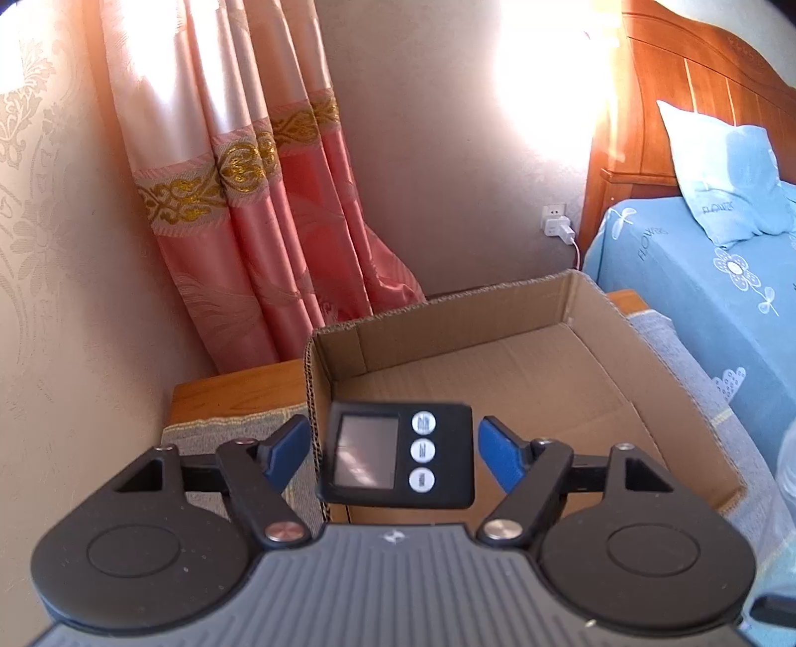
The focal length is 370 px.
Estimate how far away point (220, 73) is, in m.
0.243
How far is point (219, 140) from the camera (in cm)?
28.6
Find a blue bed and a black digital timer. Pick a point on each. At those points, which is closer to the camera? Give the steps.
Blue bed: at (696, 278), depth ≈ 57.1 cm
Black digital timer: at (398, 455), depth ≈ 13.8 cm
Depths: 13.8 < 57.1
Answer: black digital timer
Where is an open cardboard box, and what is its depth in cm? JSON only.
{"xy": [447, 318], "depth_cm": 30.9}
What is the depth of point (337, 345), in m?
0.298
